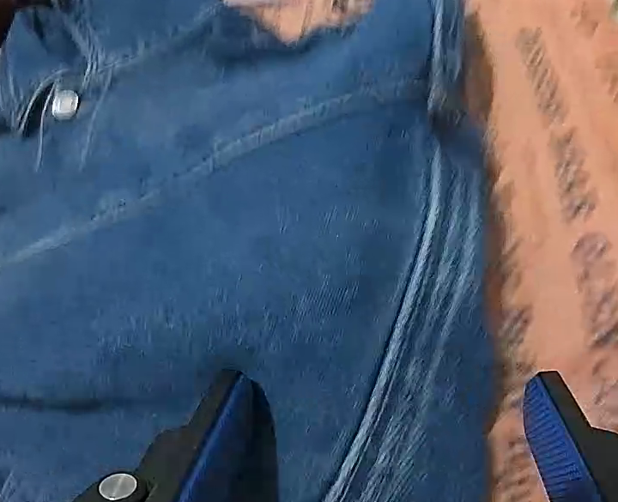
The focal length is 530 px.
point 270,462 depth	113 mm
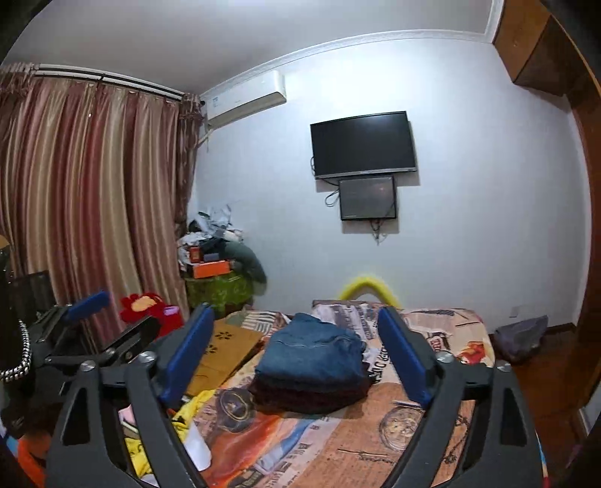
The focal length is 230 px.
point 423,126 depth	1213 mm
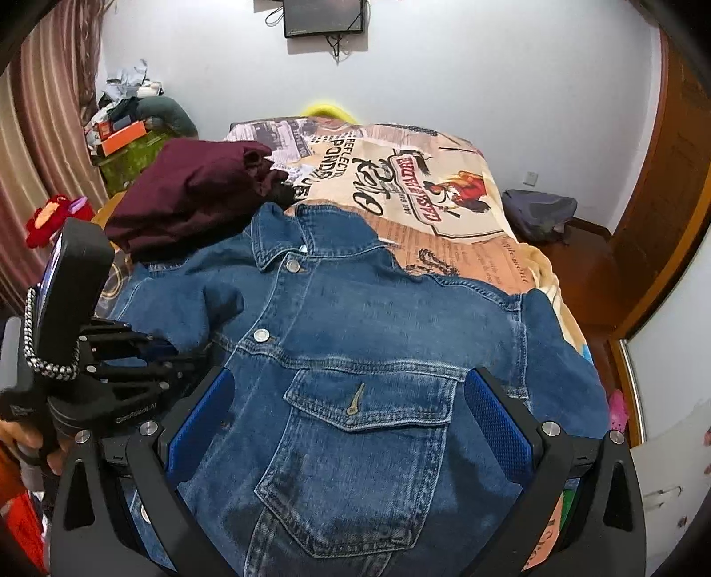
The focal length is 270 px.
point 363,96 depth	1127 mm
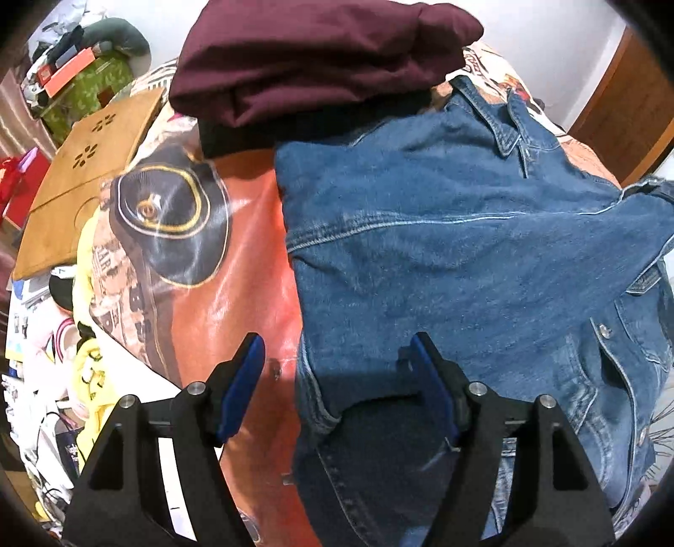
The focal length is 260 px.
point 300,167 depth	177 mm
